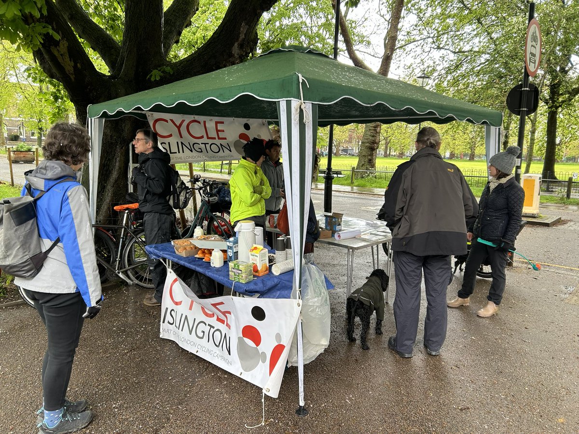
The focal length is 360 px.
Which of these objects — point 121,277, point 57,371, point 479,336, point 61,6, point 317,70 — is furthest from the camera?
point 61,6

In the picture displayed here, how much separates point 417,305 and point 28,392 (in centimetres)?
319

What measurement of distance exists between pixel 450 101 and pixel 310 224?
6.66ft

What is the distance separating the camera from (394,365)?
10.2ft

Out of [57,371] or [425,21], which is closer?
[57,371]

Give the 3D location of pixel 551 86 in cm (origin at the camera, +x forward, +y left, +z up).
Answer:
(1452, -1072, 535)

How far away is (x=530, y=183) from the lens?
379 inches

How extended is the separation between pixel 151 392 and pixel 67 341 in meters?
0.86

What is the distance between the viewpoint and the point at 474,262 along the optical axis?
4.11 m

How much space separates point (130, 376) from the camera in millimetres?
2902

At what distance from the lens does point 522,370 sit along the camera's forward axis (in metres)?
3.09

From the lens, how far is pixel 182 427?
2371 mm

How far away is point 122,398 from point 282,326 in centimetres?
133

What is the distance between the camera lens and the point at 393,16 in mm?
11977

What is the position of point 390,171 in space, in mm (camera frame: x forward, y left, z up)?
(20578, -5829, 2642)

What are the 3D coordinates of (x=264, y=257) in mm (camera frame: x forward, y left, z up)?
(2783, 198, -319)

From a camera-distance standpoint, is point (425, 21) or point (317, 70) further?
point (425, 21)

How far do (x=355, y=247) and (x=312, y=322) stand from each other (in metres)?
1.19

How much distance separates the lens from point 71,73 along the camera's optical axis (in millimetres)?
4770

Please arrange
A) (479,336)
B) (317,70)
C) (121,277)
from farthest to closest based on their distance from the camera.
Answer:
(121,277) → (479,336) → (317,70)

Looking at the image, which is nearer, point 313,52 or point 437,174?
point 437,174

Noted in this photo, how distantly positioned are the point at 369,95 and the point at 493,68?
13.9 meters

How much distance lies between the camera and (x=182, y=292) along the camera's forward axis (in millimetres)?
3141
